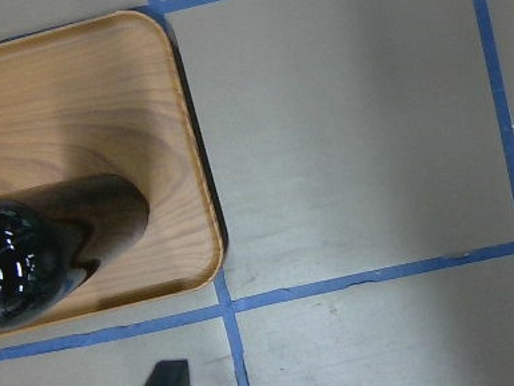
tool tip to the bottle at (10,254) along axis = 15.5 centimetres
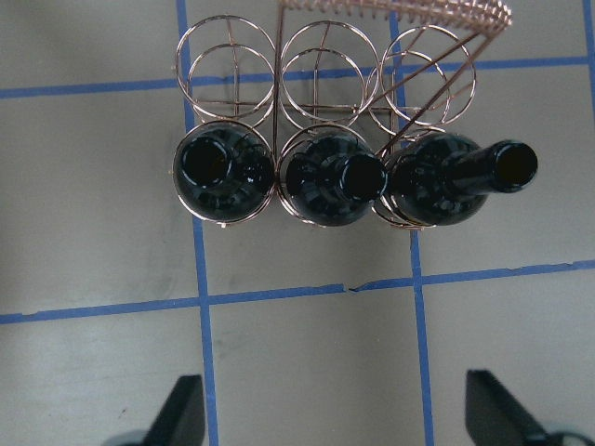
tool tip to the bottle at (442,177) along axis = 14.8 centimetres
